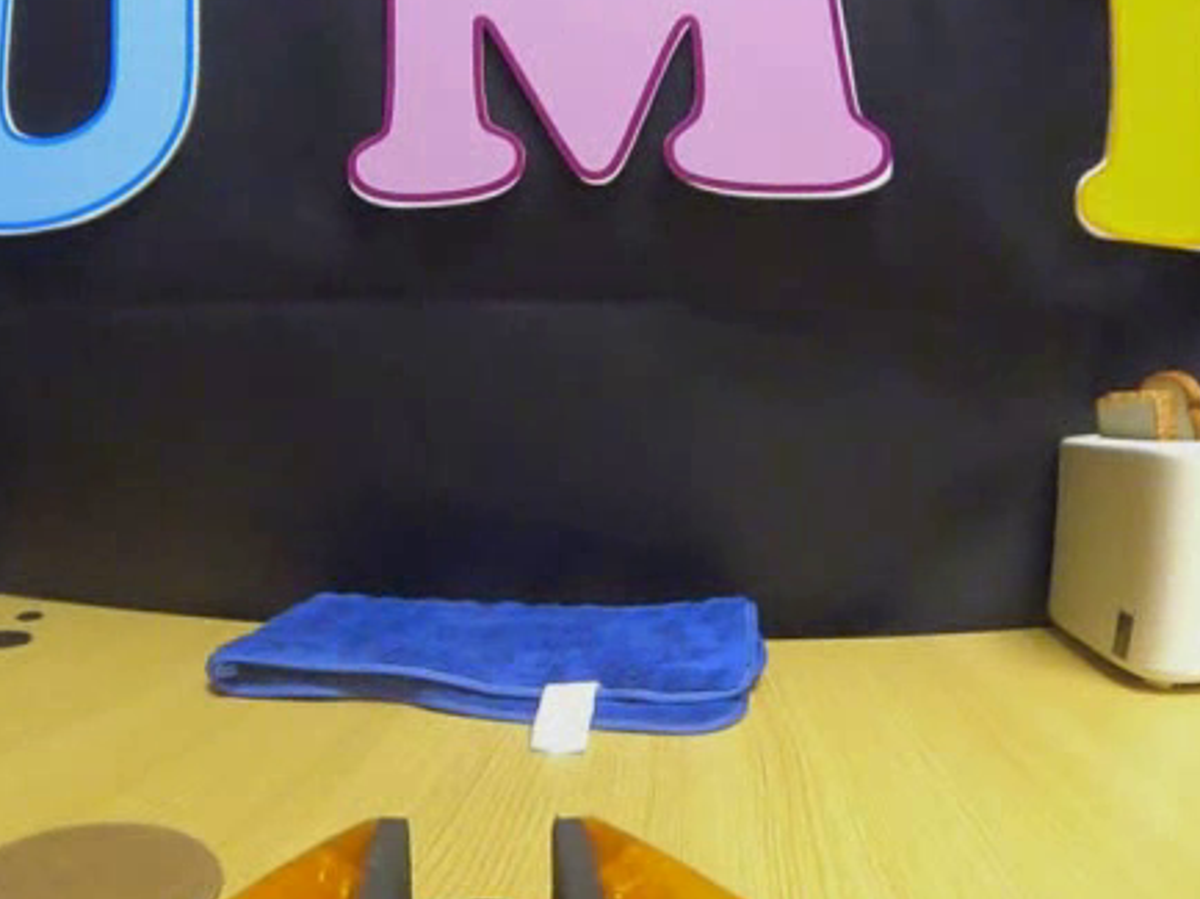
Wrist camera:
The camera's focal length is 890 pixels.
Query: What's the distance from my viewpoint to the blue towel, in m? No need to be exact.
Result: 0.52
